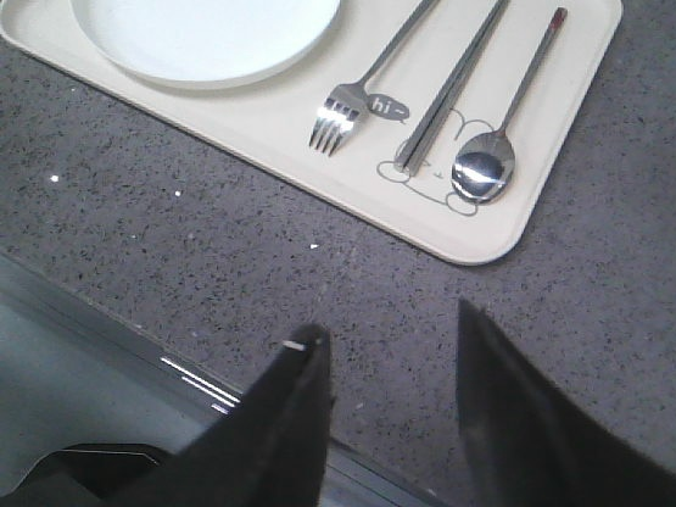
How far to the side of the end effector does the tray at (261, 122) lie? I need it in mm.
85 mm to the left
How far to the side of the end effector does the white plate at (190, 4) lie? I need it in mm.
142 mm to the left
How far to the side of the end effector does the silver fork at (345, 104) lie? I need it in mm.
31 mm to the left
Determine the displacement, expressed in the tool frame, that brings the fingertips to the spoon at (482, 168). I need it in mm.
55 mm to the right / 40 mm down / 254 mm forward
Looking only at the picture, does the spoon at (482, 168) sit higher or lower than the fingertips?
higher
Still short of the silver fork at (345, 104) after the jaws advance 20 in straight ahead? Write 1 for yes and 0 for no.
0
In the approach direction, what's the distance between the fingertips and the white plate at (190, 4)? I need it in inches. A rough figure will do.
approximately 14 in
